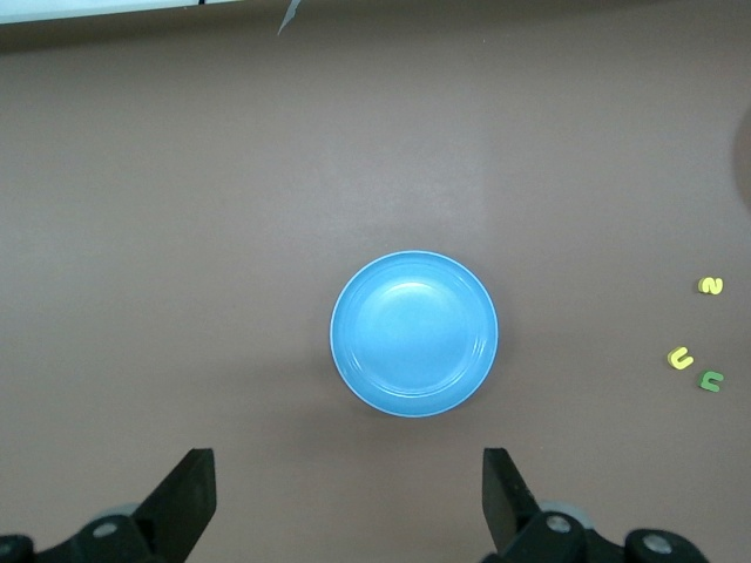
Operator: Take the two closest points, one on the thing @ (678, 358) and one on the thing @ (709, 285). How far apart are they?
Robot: 70 mm.
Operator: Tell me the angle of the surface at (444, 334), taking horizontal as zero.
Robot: 1 deg.
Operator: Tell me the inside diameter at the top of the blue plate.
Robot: 184 mm.
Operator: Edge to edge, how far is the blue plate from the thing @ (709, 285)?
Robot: 255 mm.
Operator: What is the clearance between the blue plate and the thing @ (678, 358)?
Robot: 217 mm.
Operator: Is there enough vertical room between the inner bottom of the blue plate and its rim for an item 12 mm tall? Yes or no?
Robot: Yes.
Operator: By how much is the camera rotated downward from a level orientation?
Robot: 88 deg.
